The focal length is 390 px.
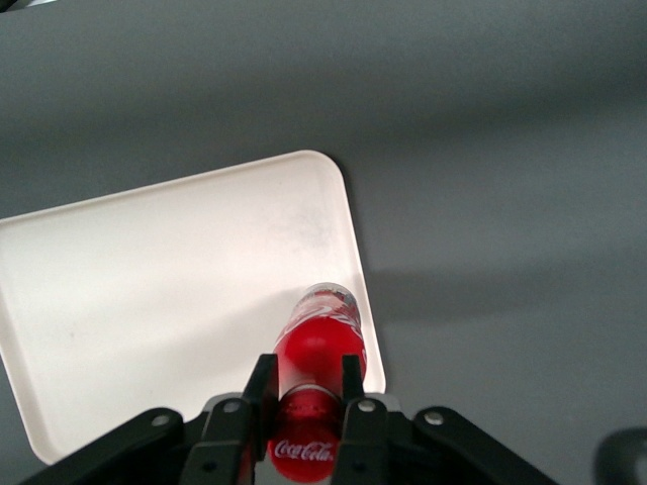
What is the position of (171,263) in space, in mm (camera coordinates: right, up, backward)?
(-155, -20, -384)

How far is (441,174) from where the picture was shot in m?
0.366

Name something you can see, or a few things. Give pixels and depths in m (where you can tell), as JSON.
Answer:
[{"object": "tray", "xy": [153, 293], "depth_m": 0.388}, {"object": "coke bottle", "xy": [315, 377]}]

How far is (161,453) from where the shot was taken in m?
0.098

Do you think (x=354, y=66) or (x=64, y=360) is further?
(x=64, y=360)

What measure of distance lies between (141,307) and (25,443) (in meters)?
0.202

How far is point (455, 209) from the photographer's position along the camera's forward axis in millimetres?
370

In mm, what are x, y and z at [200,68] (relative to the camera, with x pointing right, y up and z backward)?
(-118, 162, -359)

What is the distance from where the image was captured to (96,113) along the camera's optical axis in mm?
367

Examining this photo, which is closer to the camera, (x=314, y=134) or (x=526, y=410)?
(x=314, y=134)

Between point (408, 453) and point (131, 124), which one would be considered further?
point (131, 124)

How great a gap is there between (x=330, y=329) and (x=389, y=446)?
115 millimetres

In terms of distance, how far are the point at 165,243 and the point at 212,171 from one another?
0.086 meters

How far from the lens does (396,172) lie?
36.7 centimetres

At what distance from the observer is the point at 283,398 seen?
0.479 feet

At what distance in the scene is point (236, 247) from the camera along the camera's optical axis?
1.246 ft

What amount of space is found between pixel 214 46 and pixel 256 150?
10.1 cm

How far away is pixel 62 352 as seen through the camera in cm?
39.9
